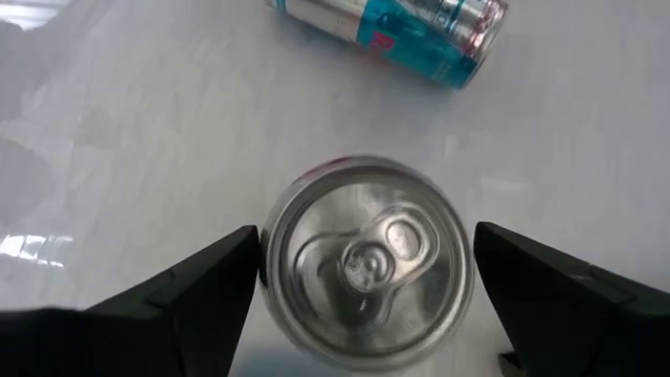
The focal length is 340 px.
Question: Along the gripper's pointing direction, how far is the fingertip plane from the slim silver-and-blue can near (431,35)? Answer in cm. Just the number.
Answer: 9.8

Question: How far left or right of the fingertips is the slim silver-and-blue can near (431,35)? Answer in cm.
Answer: right 4.1

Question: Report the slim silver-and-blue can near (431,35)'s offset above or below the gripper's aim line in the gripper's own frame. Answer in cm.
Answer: up 6.9

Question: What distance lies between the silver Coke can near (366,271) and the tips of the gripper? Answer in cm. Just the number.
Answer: 2.2

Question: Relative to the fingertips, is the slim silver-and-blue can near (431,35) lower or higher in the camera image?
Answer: higher

